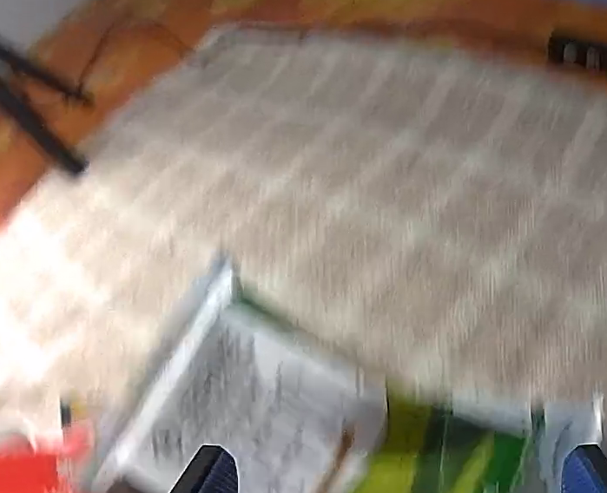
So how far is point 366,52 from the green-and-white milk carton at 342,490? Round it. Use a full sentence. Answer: The Euclidean distance from point 366,52 to the green-and-white milk carton at 342,490 measures 10 inches.
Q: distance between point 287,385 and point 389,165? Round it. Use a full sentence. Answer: The estimated distance from point 389,165 to point 287,385 is 5 inches.
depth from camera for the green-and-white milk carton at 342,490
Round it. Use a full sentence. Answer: Seen from the camera, the green-and-white milk carton at 342,490 lies at a depth of 5 inches.
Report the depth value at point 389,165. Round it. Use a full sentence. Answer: The estimated depth of point 389,165 from the camera is 10 inches.
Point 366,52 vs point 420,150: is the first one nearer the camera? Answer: No.
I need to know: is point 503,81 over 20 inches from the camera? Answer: No.
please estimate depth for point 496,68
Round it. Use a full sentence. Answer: The distance from the camera to point 496,68 is 10 inches.
